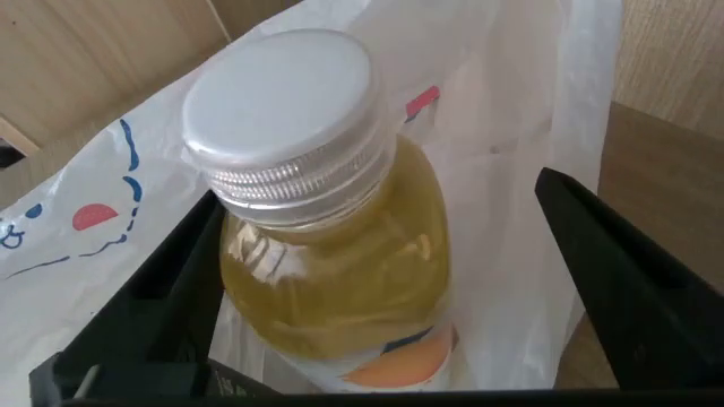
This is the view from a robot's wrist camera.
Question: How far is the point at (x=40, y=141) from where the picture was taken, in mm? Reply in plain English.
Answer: The point at (x=40, y=141) is at a depth of 446 mm.

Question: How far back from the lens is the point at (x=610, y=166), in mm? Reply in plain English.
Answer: The distance from the camera to the point at (x=610, y=166) is 244 mm.

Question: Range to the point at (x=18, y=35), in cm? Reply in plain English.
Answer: The point at (x=18, y=35) sits 38.7 cm from the camera.

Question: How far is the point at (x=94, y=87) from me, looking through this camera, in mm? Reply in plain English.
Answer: From the lens, the point at (x=94, y=87) is about 447 mm away.

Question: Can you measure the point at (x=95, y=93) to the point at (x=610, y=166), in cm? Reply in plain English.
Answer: The Euclidean distance from the point at (x=95, y=93) to the point at (x=610, y=166) measures 54.3 cm.

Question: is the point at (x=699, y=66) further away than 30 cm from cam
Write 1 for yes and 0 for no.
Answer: 0

